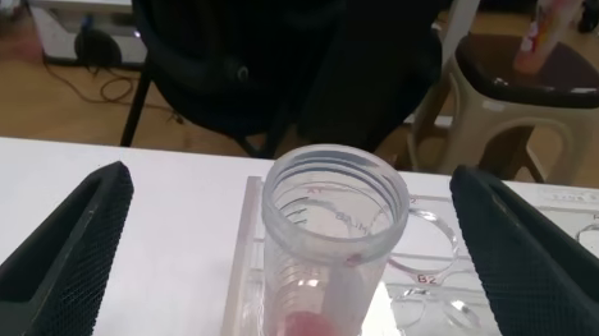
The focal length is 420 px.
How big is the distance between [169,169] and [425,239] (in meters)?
0.162

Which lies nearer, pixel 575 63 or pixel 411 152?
pixel 575 63

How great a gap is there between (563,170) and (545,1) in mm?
385

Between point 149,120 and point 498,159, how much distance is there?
1.220 metres

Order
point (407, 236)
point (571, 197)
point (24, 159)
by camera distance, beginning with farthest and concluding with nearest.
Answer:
point (571, 197) > point (24, 159) > point (407, 236)

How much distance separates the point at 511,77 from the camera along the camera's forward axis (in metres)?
0.959

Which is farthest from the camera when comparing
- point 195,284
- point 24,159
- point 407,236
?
point 24,159

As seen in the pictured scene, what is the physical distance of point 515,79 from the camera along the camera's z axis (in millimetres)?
951

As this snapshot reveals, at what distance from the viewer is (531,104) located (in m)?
0.952

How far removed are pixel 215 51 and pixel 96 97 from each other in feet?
3.717

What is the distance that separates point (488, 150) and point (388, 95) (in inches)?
29.43

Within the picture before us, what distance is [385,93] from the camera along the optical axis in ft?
2.656

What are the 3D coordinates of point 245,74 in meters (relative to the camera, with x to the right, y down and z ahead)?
(-0.092, -0.154, 0.695)

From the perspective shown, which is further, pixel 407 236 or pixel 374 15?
pixel 374 15

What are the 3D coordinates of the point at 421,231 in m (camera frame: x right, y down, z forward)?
(0.069, 0.037, 0.242)

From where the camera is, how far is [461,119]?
101.5 cm

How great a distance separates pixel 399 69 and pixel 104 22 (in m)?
1.388

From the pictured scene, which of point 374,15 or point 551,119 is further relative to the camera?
point 551,119

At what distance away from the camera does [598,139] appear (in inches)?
66.22

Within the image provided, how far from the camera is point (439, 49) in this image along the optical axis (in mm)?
1077

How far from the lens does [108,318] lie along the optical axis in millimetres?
183

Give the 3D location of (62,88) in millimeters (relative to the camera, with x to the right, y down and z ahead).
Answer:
(-971, -326, 1633)

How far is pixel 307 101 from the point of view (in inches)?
27.24
